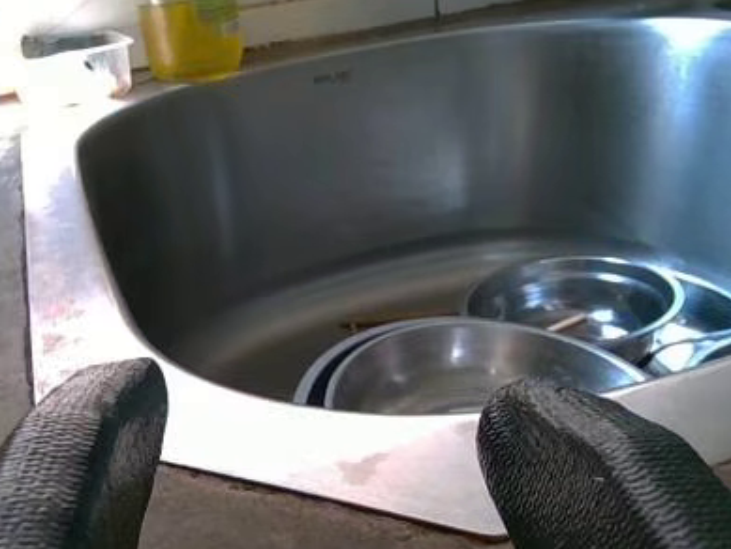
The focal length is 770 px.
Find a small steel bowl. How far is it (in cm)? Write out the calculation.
Position in the image: (626, 299)
Edges: (495, 272), (670, 322)
Size in the image = √((670 - 495)² + (322 - 272)²) = 182 px
Actual size ≈ 12.4 cm
Distance from the camera = focal length × actual size / size in the image = 770 × 12.4 / 182 = 52.5 cm
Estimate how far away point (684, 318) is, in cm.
52.1
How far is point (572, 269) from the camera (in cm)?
56.5
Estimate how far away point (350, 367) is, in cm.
41.4
